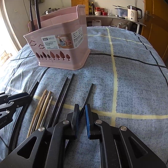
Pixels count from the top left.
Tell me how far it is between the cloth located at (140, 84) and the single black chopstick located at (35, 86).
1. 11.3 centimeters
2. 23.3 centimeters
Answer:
2
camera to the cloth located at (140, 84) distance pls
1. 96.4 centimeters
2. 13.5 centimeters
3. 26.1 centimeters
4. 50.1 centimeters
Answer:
2
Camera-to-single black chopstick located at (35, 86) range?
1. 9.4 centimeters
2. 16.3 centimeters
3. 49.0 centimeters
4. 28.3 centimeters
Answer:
2
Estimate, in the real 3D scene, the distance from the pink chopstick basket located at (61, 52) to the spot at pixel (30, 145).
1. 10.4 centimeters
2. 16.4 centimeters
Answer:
2
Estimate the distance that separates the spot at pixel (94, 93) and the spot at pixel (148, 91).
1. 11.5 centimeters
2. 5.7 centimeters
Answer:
1
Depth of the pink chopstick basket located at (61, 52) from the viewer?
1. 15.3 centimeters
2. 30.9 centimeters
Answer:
1
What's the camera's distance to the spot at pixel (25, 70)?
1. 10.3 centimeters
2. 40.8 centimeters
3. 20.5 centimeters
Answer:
3
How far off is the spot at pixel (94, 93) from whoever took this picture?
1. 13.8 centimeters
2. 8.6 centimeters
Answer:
1
